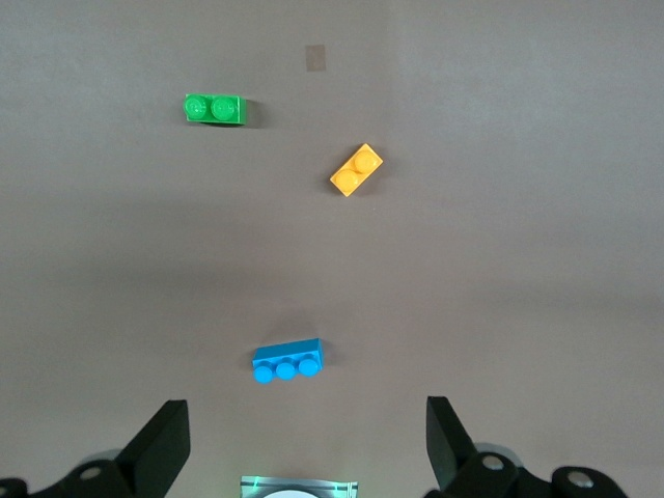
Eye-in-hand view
70 mm of clearance, enough for the block at (365, 161)? (yes/no)
yes
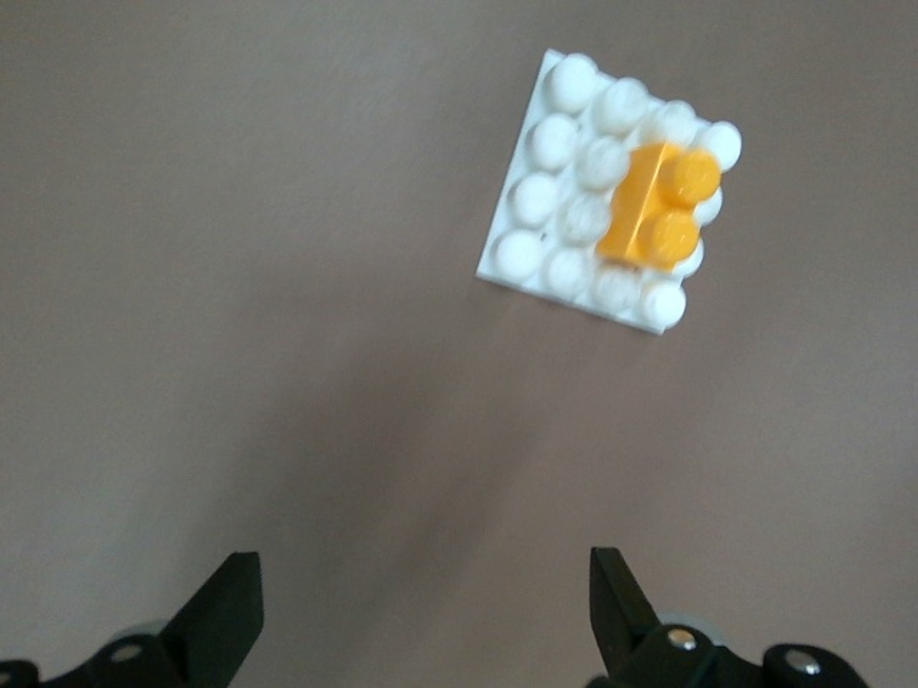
70 mm of clearance, enough for the yellow block? (yes/no)
yes
